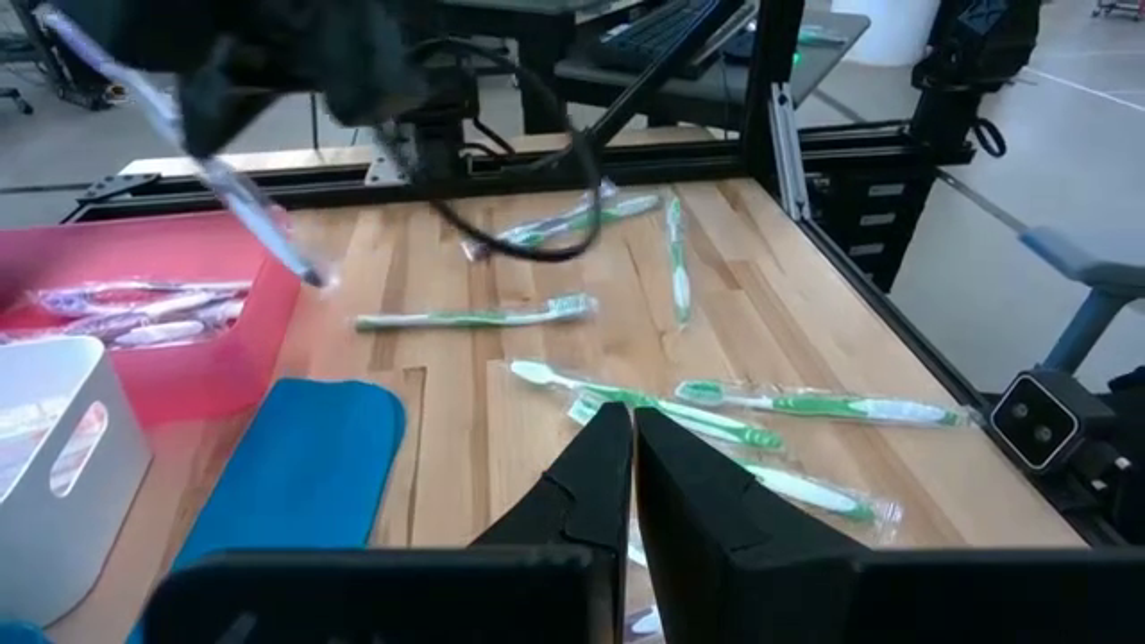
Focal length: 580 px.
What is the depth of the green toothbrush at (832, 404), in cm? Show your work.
True span: about 18.8 cm
Edges: (677, 390), (967, 418)
Span in pixels = sqrt((967 - 677)^2 + (418 - 390)^2) = 291 px
Distance = focal length * true span / span in pixels = 580 * 18.8 / 291 = 37.5 cm
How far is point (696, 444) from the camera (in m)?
0.087
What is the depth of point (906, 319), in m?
0.462
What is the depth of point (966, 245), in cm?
209.6
